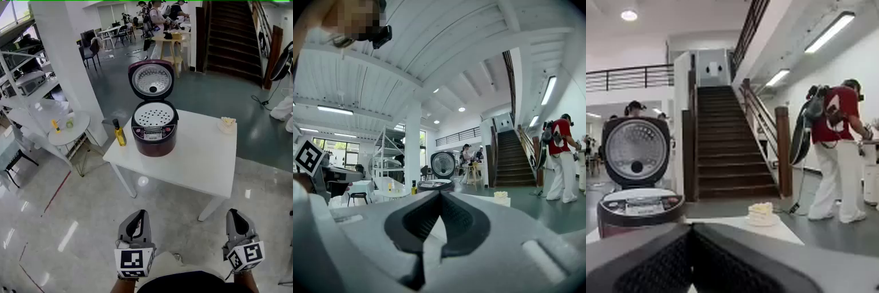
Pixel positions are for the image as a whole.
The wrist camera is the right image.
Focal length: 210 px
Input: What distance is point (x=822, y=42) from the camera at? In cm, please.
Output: 294.6 centimetres
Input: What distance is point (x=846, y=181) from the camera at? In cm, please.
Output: 201.4 centimetres
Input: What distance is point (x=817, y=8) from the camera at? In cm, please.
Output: 256.2 centimetres
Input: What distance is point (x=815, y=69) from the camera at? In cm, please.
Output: 419.8 centimetres
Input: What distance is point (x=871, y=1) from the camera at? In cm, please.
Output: 233.3 centimetres
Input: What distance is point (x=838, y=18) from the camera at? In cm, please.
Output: 232.5 centimetres
